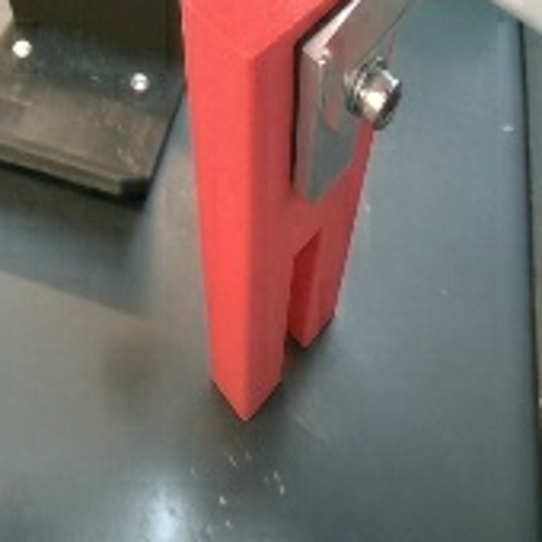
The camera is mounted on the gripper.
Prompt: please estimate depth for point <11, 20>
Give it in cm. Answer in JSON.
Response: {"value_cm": 30.5}

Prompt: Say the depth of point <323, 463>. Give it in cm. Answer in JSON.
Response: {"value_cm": 22.3}

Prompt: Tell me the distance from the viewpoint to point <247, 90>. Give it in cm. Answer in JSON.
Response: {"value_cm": 11.6}

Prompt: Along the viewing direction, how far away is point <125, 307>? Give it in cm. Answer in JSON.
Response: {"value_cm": 24.4}

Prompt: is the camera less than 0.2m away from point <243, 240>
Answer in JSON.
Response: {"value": true}

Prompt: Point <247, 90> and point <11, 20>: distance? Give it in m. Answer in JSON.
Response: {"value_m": 0.263}

